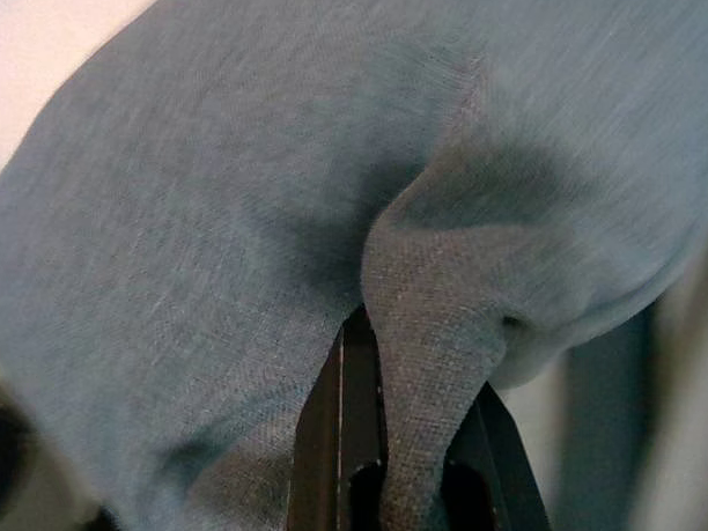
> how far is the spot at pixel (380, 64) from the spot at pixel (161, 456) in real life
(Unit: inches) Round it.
4 in
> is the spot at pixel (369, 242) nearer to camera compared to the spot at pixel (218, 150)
Yes
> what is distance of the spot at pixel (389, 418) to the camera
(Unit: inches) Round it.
3 in
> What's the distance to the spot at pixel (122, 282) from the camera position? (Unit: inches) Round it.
5 in
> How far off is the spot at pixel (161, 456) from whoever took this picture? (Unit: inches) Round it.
4 in
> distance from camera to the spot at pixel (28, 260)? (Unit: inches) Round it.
5 in
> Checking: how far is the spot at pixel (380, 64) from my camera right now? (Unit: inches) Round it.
4 in
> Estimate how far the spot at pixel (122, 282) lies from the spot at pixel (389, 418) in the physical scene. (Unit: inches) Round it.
3 in
